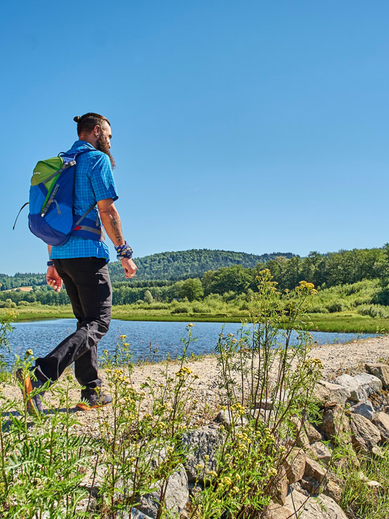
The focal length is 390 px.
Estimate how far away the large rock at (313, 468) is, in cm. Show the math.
Edges: (304, 465), (326, 475)
Physical size ≈ 19.9 cm
Size in the image = √((326 − 304)² + (475 − 465)²) = 24 px
Depth = focal length × physical size / size in the image = 390 × 19.9 / 24 = 323.4 cm
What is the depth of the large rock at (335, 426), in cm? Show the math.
Edges: (338, 404), (338, 443)
Physical size ≈ 38.2 cm
Size in the image = 443 − 404 = 39 px
Depth = focal length × physical size / size in the image = 390 × 38.2 / 39 = 382.0 cm
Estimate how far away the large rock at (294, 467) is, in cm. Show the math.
Edges: (296, 447), (292, 483)
Physical size ≈ 28.6 cm
Size in the image = √((296 − 292)² + (483 − 447)²) = 36 px
Depth = focal length × physical size / size in the image = 390 × 28.6 / 36 = 309.8 cm
